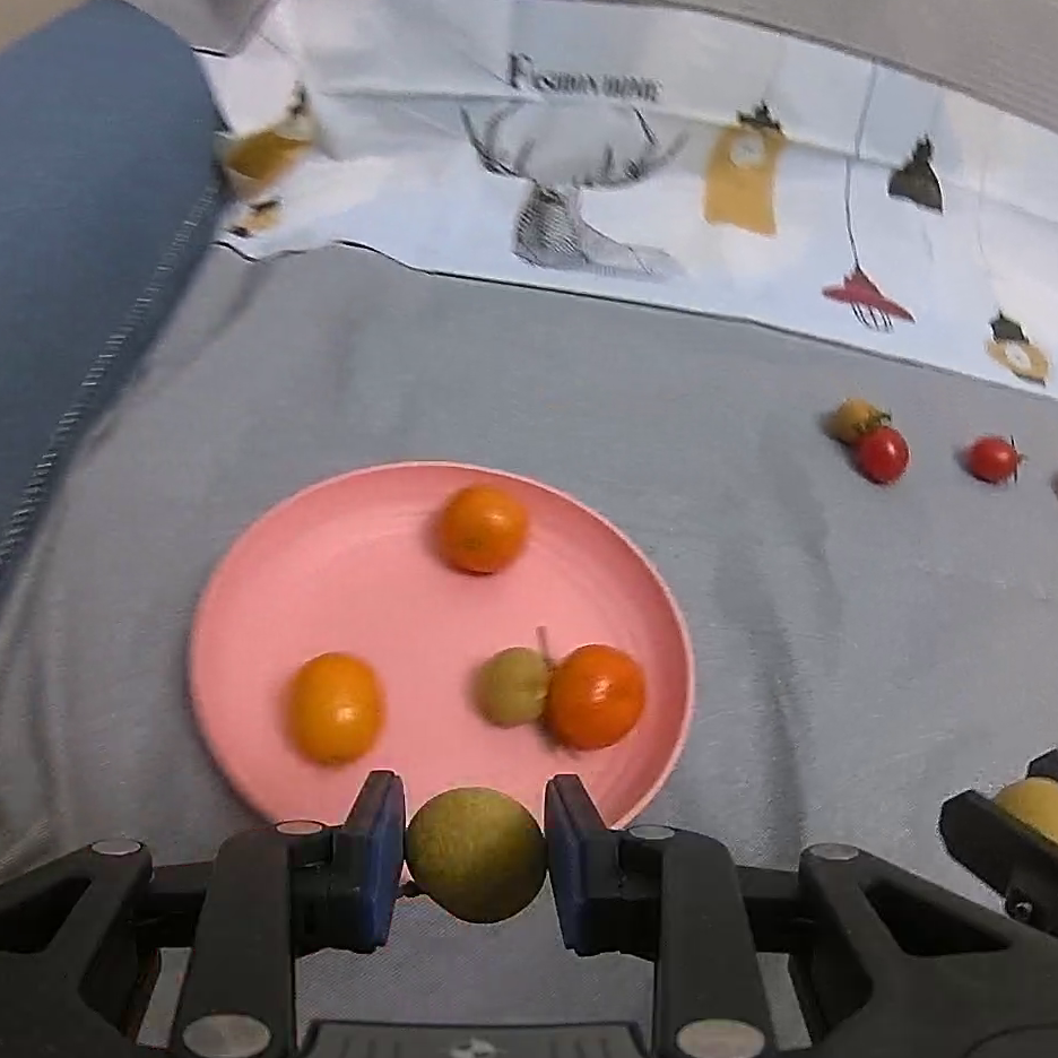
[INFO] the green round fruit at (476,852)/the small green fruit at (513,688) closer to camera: The green round fruit.
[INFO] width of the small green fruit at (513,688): 29 mm.
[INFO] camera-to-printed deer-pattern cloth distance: 595 mm.
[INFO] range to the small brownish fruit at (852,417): 454 mm.
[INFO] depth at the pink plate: 342 mm.
